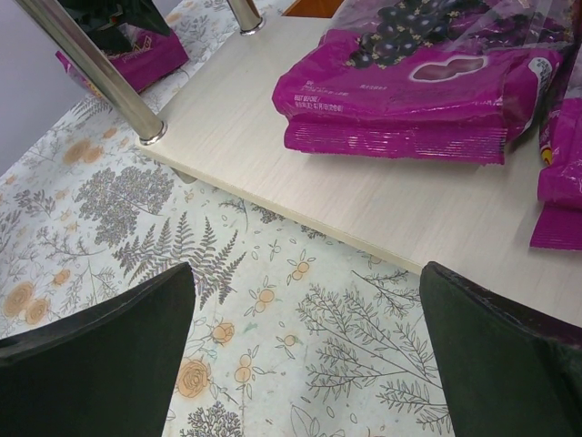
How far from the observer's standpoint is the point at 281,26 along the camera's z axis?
0.402 meters

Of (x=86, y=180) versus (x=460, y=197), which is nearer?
(x=460, y=197)

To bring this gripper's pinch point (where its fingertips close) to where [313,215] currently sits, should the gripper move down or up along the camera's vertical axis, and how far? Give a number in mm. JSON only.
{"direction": "up", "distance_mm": 22}

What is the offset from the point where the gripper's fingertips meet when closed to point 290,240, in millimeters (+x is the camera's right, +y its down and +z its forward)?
(-6, -1, 184)

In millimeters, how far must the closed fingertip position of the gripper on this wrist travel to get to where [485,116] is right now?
105

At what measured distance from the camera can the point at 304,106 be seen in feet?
0.742

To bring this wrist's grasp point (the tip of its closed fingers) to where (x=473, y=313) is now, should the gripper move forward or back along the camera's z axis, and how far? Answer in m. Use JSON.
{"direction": "back", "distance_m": 0.051}

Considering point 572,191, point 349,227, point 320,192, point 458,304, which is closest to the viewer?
point 458,304

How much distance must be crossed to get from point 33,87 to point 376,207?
63.9 cm

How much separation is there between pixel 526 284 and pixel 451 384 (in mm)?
96

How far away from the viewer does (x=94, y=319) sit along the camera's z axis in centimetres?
9.3

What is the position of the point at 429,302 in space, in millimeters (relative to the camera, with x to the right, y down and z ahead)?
(49, 29, 135)

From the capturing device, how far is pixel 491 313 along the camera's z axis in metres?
0.090

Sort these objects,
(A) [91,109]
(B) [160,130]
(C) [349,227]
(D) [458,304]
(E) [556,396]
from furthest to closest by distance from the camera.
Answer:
(A) [91,109] → (B) [160,130] → (C) [349,227] → (D) [458,304] → (E) [556,396]

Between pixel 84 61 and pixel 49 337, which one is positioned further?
pixel 84 61

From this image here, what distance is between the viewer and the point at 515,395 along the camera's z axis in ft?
0.256

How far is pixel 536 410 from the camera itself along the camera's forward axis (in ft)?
0.231

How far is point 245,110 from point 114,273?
0.673ft

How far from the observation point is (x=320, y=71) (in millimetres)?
233

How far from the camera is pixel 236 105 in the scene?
0.356m

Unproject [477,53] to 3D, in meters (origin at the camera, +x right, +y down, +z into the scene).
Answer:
(0.100, -0.088, 0.206)

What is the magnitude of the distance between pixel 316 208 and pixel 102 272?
25.8 cm

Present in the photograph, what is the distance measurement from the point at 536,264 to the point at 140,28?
1.753 ft

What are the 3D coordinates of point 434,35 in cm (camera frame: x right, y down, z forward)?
(8.2, -10.5, 22.1)

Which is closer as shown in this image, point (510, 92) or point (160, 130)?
point (510, 92)

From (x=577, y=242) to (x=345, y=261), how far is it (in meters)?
0.164

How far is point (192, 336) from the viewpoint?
31.8 centimetres
